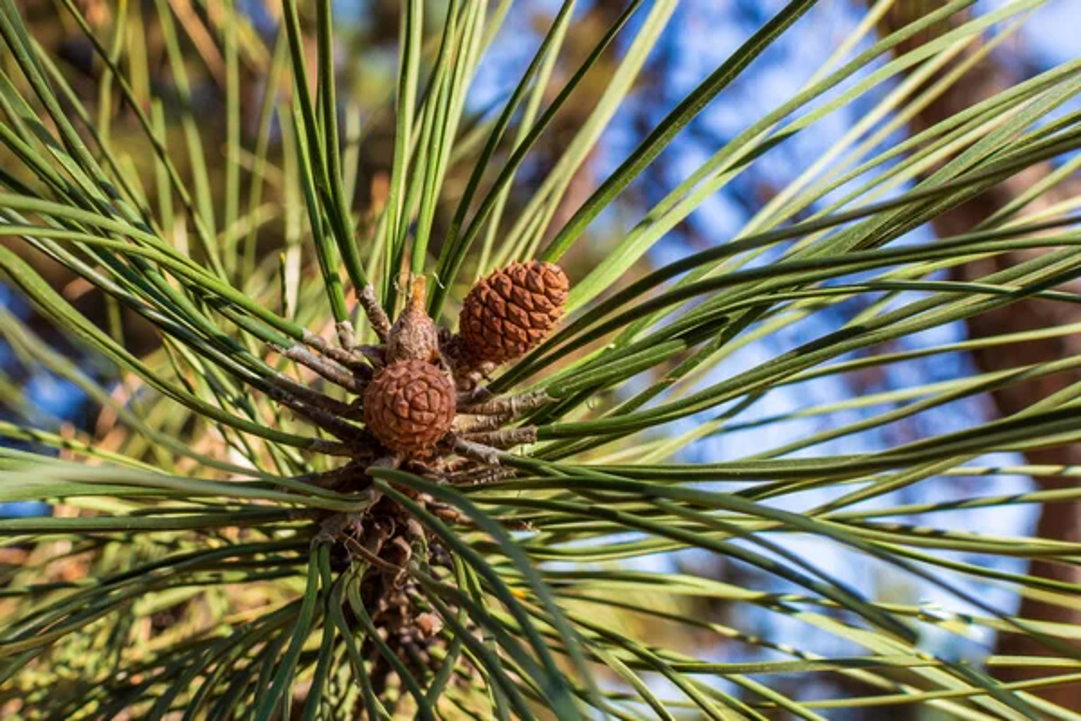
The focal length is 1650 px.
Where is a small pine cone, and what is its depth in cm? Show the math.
Pixel: (512, 310)
Edges: (465, 348), (561, 269)
Size in the image = sqrt((561 - 465)^2 + (348 - 269)^2) = 124 px
Actual size: about 2.4 cm
Depth = focal length * actual size / size in the image = 1650 * 2.4 / 124 = 31.9 cm
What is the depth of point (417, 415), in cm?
30.3
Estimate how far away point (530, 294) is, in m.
0.318
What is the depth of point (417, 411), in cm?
30.3
